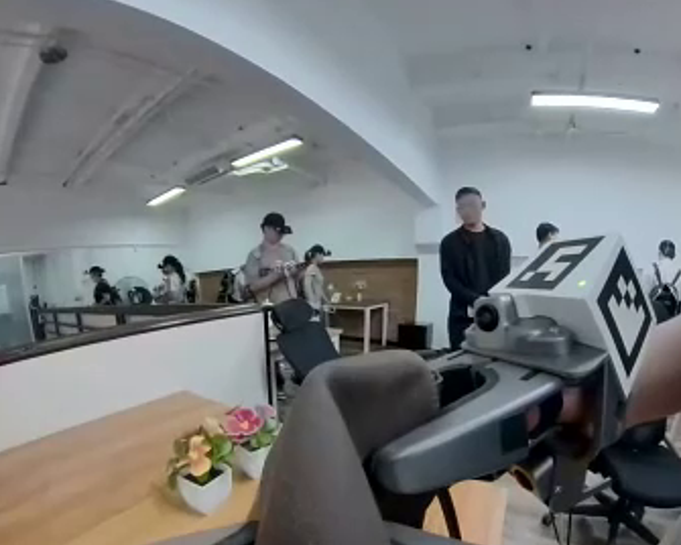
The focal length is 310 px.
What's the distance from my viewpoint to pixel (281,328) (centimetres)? Approx. 129.3 cm
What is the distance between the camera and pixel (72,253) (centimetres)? Approx. 456.6 cm
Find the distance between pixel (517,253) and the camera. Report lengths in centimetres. Approx. 375.8 cm
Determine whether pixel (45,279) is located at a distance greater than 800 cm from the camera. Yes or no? No
